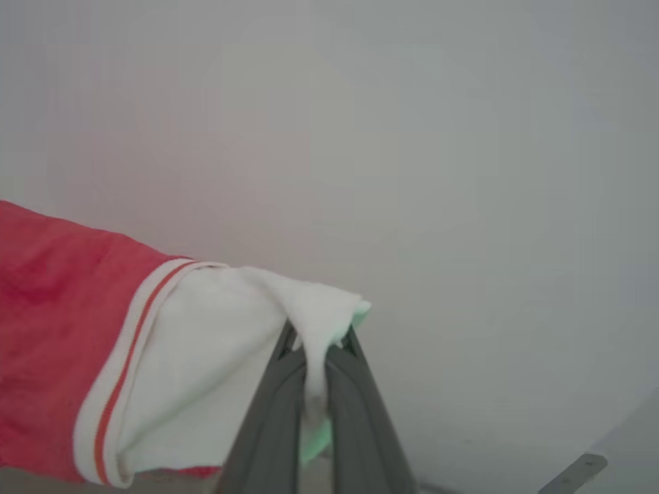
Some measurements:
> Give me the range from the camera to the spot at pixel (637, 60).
21.8 centimeters
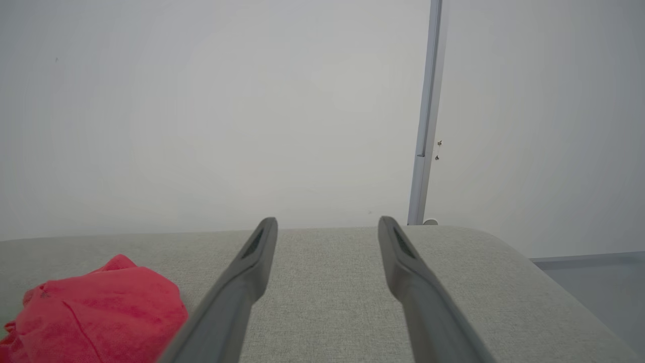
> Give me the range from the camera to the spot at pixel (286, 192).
60.1 centimeters
